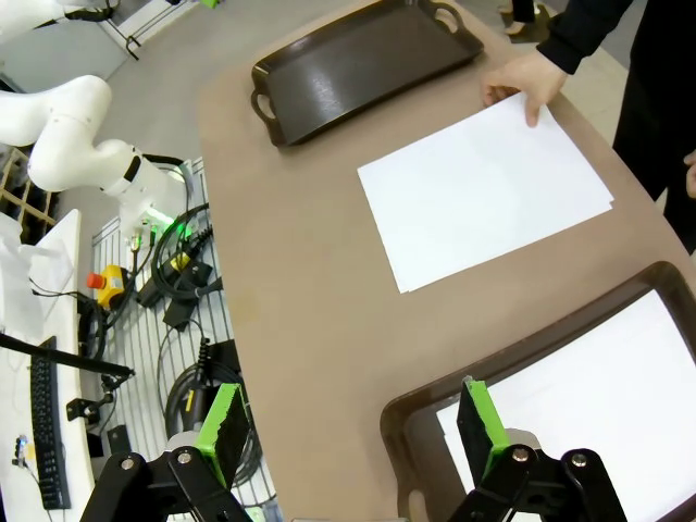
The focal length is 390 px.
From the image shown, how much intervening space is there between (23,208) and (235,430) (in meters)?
3.54

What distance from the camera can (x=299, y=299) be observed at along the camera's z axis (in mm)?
523

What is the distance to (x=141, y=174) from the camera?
0.74 metres

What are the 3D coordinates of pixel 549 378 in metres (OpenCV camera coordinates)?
(0.215, 0.114, 0.379)

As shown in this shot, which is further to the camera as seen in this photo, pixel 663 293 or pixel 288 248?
pixel 288 248

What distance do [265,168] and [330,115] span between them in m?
0.14

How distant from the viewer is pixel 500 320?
0.42m

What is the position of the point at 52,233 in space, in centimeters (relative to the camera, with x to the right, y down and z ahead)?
(-97.6, -13.3, 101.6)

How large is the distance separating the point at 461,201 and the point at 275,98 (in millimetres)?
427

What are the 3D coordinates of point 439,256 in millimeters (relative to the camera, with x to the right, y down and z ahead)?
(109, -22, 478)

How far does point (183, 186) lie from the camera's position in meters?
0.88

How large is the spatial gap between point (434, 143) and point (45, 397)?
1045 mm

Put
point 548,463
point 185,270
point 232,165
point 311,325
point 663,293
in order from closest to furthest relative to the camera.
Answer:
point 548,463 < point 663,293 < point 311,325 < point 232,165 < point 185,270

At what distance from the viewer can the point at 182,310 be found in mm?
755

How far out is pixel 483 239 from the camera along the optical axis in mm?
466

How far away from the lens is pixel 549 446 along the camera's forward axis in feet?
1.16

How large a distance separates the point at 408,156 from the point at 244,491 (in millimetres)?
613

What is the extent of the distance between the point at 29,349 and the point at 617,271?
2.751 ft

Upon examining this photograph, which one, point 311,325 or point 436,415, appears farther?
point 311,325

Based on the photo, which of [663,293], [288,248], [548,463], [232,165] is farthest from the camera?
[232,165]

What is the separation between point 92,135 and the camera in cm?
61.9

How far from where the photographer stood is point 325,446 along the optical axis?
1.442 feet

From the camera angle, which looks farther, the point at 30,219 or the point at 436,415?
the point at 30,219
